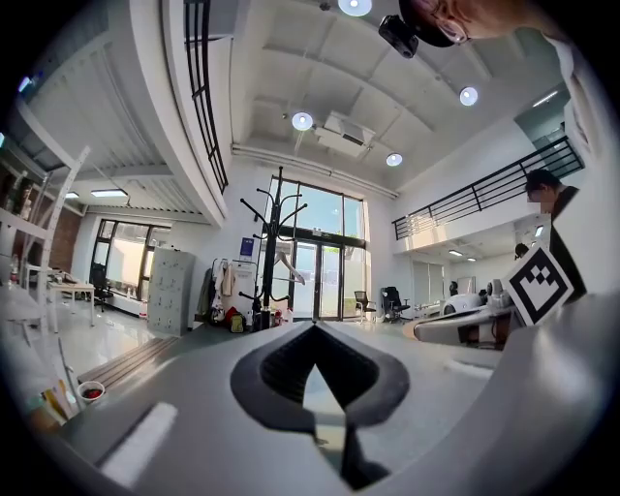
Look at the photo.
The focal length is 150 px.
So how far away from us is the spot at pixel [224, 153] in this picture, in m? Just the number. 3.1
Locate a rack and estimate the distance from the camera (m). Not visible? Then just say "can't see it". [268, 254], 0.8 m
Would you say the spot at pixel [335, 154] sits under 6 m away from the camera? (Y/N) Y
